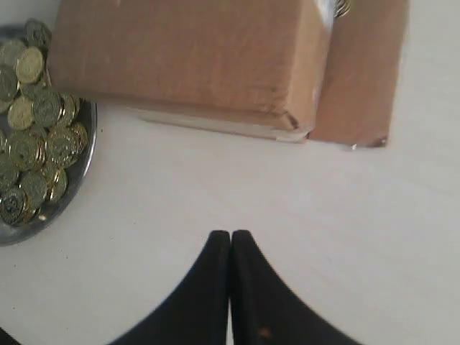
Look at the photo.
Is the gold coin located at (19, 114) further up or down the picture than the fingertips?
Up.

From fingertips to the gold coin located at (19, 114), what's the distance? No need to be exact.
28 cm.

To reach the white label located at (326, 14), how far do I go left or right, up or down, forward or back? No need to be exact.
5 cm to the right / 8 cm up / 10 cm forward.

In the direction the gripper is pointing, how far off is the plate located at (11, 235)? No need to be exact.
16 cm.

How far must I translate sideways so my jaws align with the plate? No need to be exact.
18 cm to the left.

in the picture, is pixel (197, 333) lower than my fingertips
Yes.

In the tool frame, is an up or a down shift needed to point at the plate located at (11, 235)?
Down.

